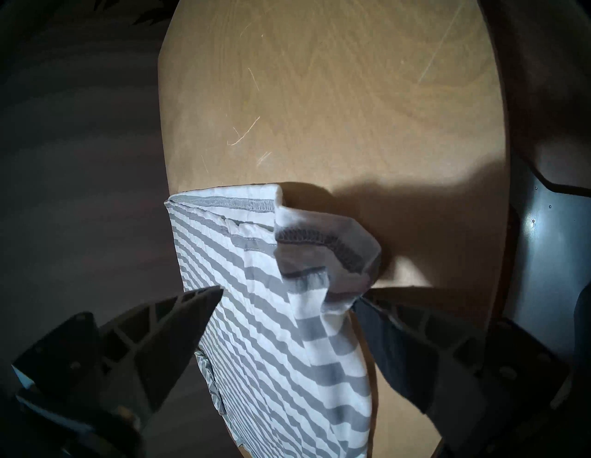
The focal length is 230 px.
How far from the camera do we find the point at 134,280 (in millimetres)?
931

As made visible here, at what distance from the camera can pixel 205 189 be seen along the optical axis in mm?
278

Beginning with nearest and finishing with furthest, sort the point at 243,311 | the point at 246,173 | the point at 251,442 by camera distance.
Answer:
the point at 246,173, the point at 243,311, the point at 251,442

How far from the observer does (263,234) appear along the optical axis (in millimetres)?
172

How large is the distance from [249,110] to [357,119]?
10.2 cm

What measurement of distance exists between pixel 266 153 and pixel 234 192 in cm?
6.3

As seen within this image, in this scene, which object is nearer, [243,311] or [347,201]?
[347,201]

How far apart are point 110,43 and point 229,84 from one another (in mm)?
1068

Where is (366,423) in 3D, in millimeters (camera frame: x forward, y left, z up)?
(114, -44, -116)

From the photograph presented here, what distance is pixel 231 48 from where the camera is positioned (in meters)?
0.171

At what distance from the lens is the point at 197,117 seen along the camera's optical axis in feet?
0.866

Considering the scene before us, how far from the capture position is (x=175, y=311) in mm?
75

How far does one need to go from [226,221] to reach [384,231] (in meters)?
0.168

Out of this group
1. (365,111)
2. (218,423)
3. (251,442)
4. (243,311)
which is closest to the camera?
(365,111)

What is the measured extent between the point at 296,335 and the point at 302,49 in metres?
0.185

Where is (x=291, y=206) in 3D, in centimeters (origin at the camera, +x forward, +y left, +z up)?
(14.5, 0.0, 1.4)

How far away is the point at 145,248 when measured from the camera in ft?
3.099

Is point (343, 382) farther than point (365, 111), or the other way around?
point (343, 382)

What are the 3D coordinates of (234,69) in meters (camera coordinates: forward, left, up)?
(0.172, 0.047, 0.130)

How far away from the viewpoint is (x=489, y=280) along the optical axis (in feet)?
0.215

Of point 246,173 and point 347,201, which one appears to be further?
point 246,173

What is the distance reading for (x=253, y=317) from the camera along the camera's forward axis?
22.8 centimetres

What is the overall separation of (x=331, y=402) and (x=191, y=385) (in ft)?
4.616
